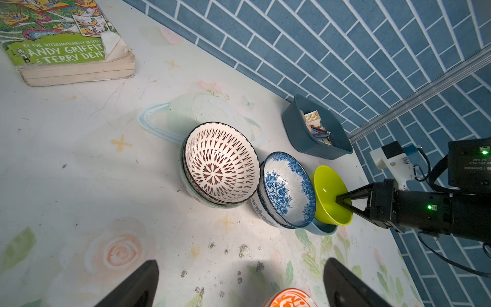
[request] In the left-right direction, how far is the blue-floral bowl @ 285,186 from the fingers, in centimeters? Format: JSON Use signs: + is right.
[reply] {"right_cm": 8.9}
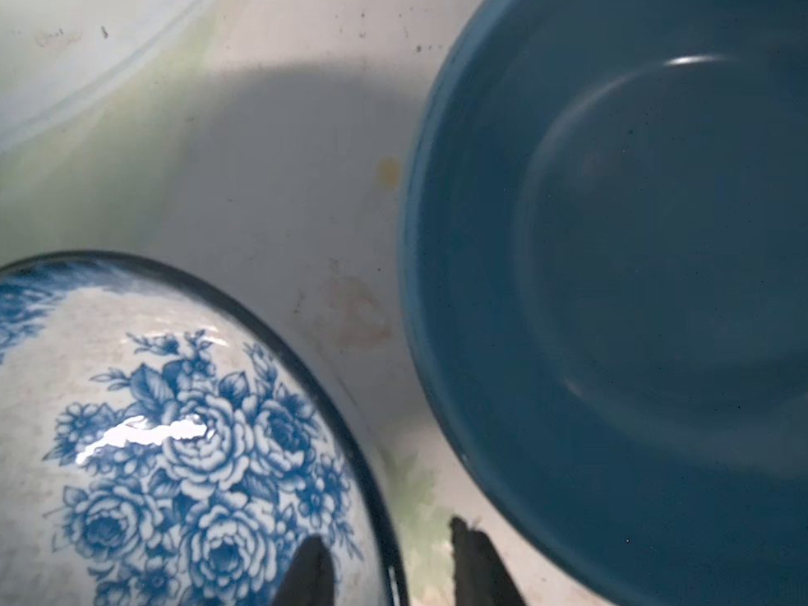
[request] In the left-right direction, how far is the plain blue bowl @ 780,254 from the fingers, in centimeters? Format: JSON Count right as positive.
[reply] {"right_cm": 8.5}
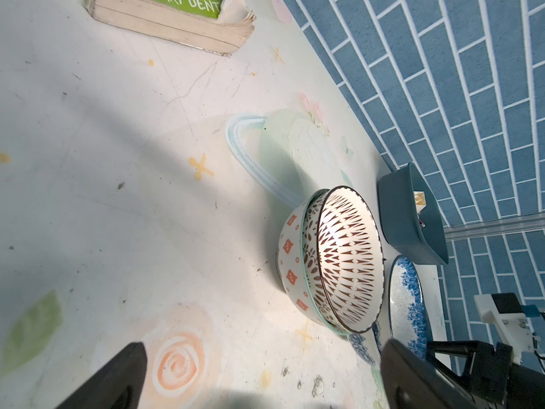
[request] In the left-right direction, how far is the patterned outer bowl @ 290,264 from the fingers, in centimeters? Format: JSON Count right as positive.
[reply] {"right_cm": 2.2}
